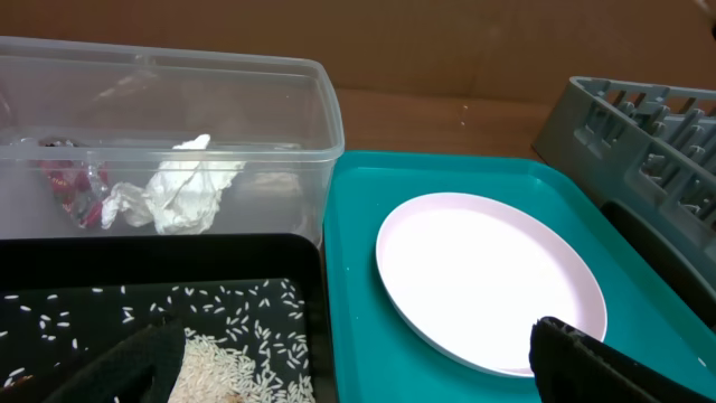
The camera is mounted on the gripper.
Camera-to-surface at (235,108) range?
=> Close to 39.1 centimeters.
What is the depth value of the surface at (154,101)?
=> 37.3 centimeters from the camera.
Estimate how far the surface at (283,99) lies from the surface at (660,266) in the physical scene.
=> Around 40.8 centimeters, point to point.
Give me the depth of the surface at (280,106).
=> 39.5 centimeters.
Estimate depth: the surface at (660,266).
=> Depth: 34.1 centimeters.
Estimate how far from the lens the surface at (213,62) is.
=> 35.7 centimeters or so.
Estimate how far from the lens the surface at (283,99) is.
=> It's 39.0 centimeters away.
